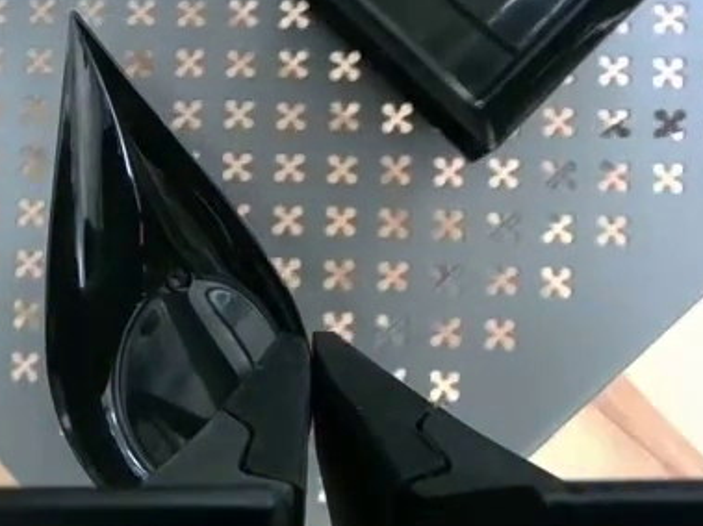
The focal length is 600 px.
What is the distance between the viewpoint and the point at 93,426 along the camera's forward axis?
120mm

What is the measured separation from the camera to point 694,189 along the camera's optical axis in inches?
5.38

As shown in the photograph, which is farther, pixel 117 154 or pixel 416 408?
pixel 117 154

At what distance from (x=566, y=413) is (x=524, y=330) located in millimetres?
20

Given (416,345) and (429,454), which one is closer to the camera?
(429,454)

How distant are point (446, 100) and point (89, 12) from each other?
8.0 cm

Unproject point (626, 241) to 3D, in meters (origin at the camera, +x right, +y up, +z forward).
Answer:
(0.057, 0.004, 0.135)

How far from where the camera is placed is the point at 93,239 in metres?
0.12

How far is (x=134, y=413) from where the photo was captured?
12.0cm

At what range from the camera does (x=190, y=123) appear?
128 millimetres

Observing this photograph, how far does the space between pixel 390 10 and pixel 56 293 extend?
88 mm

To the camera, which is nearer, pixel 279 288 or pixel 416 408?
pixel 416 408

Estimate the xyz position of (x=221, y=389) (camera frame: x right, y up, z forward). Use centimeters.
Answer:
(-2.7, -2.6, 12.0)

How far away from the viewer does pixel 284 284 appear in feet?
0.42

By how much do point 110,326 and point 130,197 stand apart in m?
0.03

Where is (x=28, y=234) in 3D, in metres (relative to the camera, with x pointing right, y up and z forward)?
(-0.071, 0.006, 0.124)

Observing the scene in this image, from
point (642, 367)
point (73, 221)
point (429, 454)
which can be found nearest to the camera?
point (429, 454)

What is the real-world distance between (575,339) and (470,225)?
0.03 meters

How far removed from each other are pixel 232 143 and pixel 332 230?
0.094 feet

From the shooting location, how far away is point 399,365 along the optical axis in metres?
0.13

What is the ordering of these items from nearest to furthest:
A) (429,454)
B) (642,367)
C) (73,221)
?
1. (429,454)
2. (73,221)
3. (642,367)

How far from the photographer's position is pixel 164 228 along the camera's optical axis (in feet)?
0.40

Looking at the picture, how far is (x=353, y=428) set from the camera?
7.7cm
